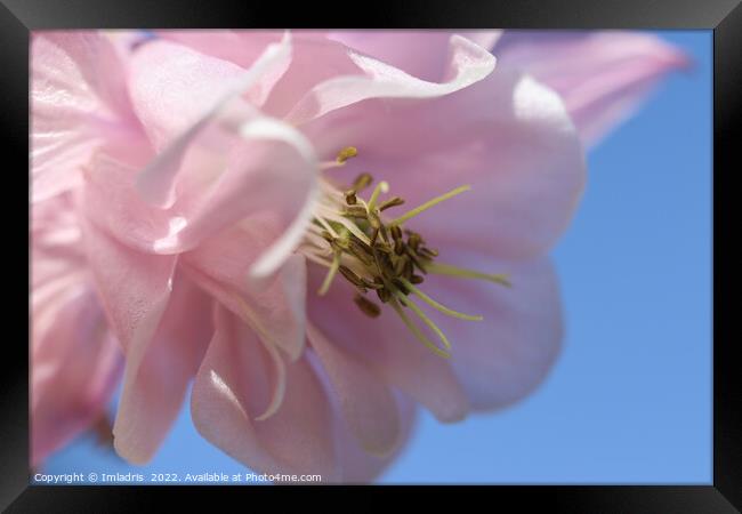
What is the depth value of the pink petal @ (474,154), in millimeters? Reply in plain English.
From the viewpoint of this photo, the pink petal @ (474,154) is 99 millimeters away.
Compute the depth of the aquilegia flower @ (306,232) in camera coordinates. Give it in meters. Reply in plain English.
From the viewpoint of this photo, the aquilegia flower @ (306,232) is 0.092 meters away.
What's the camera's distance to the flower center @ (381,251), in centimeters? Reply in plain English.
Measured from the camera, the flower center @ (381,251) is 9.3 centimeters away.
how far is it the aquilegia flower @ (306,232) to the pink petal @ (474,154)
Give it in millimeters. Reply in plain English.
The pink petal @ (474,154) lies at a distance from the aquilegia flower @ (306,232) of about 15 millimeters.
